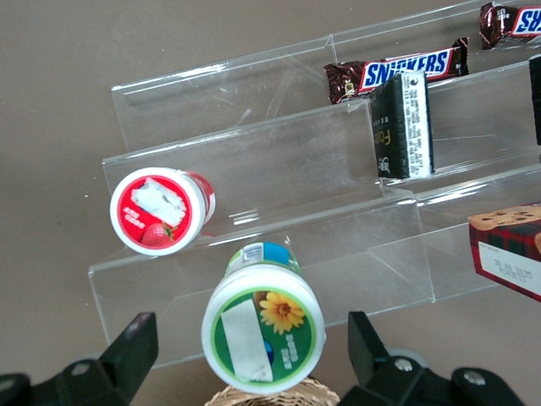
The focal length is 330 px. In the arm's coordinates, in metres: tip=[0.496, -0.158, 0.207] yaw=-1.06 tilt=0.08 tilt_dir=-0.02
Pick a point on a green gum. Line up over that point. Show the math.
Green gum: at (263, 327)
Where the gripper would land: (254, 315)
Offset right in the image ≈ 0.004 m
Offset up in the image ≈ 0.000 m
Image right, in the arm's axes = (cos(yaw), sin(yaw)) = (cos(-1.06), sin(-1.06)) = (0.489, -0.872)
Image up, in the arm's axes = (-sin(yaw), cos(yaw)) = (0.872, 0.489)
Move = offset right · image right + offset up · image up = 0.004 · (0.489, -0.872) + 0.000 · (0.872, 0.489) = (0.002, -0.003) m
Goal = tip + move = (0.496, -0.158) + (0.002, -0.003) = (0.498, -0.161) m
Length of the move = √(0.002² + (-0.003)²) = 0.004 m
Already lined up (within 0.02 m)? 0.004 < 0.02, so yes
